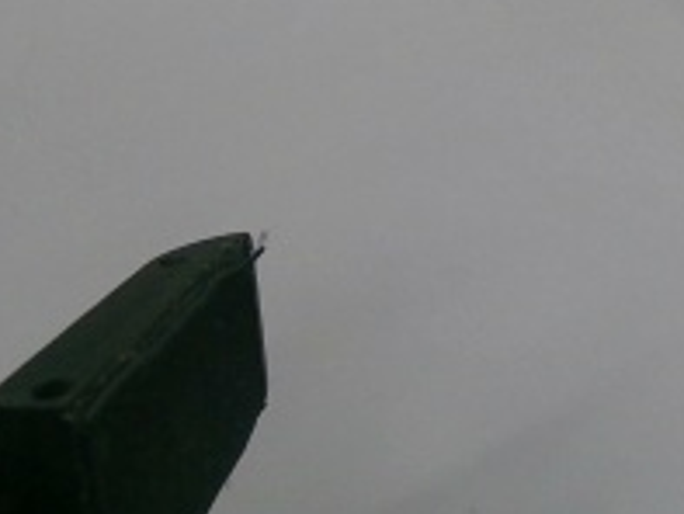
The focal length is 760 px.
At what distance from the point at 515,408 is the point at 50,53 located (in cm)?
22.7

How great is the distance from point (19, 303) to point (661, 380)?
0.175m

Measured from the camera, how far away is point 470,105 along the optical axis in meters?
0.278

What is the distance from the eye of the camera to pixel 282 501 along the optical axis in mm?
179

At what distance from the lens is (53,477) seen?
6.7 centimetres

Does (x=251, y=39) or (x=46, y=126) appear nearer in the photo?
(x=46, y=126)

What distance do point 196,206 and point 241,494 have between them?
10.0 cm

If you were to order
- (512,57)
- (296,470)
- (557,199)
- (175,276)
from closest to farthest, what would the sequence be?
(175,276) < (296,470) < (557,199) < (512,57)

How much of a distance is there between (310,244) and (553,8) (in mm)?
176

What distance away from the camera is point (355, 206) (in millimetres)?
245

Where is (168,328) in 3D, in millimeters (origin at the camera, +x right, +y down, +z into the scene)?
(-16, 7, 78)

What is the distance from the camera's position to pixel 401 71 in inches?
11.64

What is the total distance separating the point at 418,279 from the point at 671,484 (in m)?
0.089

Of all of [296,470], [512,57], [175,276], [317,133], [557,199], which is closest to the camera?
[175,276]

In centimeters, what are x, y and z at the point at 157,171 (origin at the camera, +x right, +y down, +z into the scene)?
(-5.8, -2.8, 26.1)

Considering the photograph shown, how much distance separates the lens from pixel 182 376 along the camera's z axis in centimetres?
8.0

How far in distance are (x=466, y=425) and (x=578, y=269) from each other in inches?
2.50

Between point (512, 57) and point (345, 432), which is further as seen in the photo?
point (512, 57)

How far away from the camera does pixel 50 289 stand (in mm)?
228

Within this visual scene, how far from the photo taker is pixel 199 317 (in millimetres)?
83

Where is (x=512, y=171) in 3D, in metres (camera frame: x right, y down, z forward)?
(0.058, -0.029, 0.252)

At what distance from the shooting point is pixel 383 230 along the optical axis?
0.776 feet
